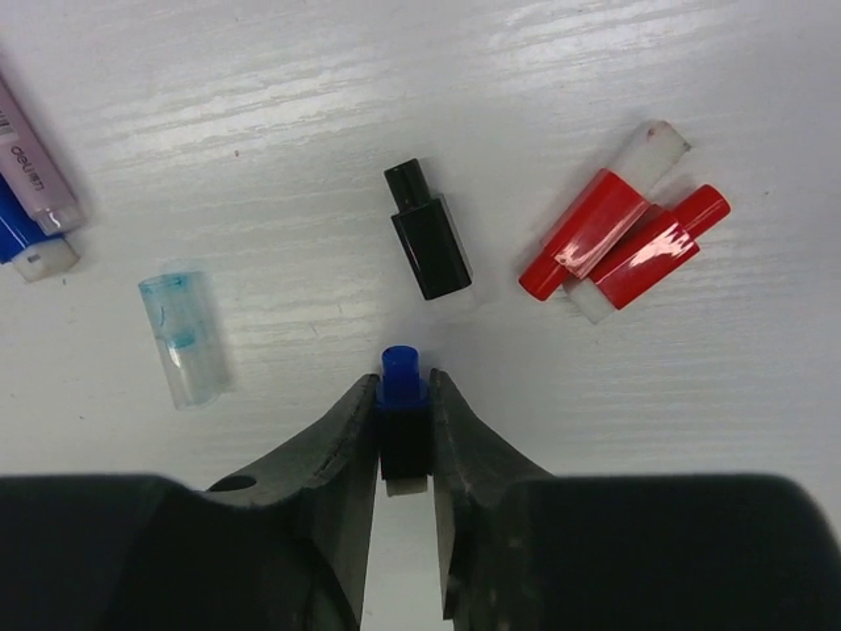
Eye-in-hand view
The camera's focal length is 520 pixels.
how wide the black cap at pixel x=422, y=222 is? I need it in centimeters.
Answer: Around 1.3 centimetres
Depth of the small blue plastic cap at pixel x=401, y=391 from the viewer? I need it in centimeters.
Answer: Around 13.7 centimetres
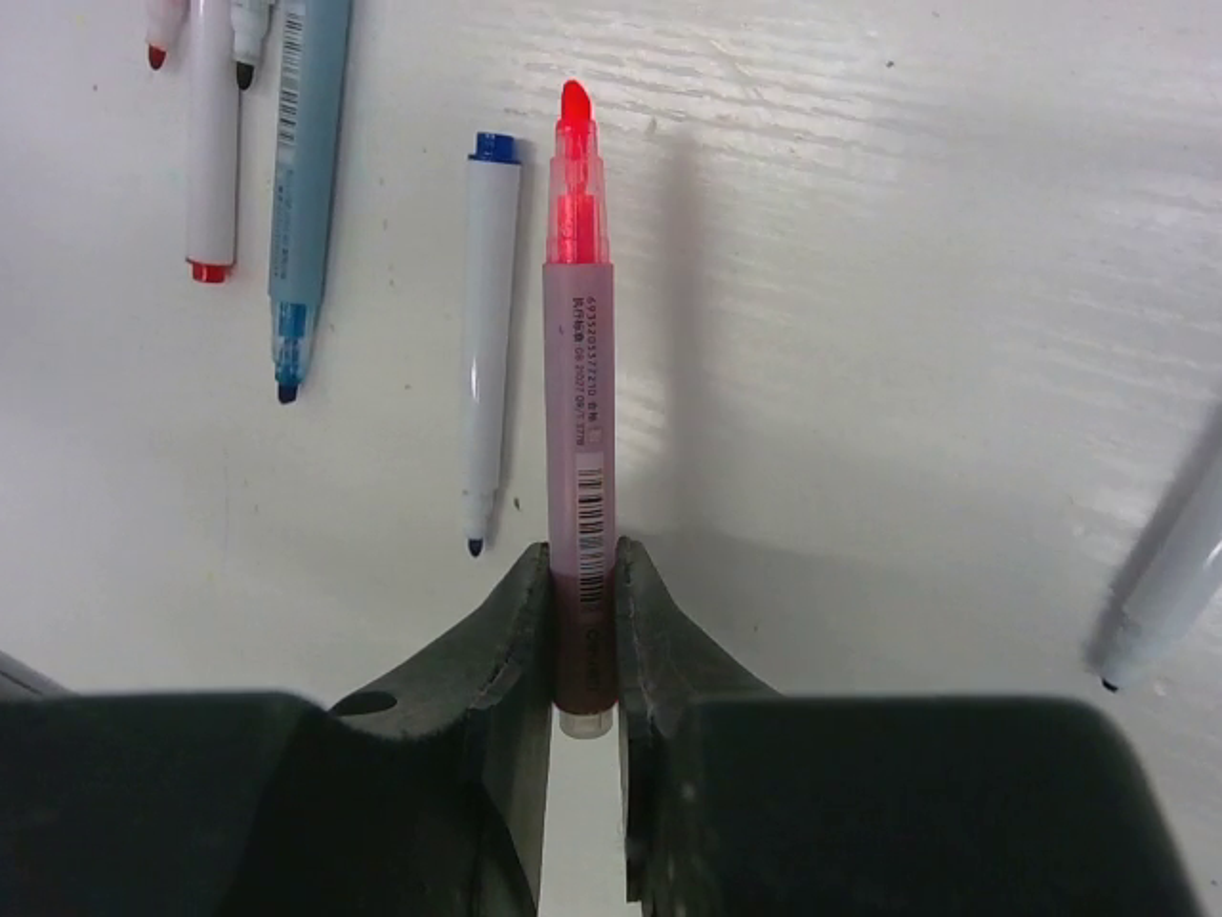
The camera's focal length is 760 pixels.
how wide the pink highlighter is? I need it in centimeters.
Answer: Around 1.1 centimetres
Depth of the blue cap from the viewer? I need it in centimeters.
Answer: Around 13.9 centimetres
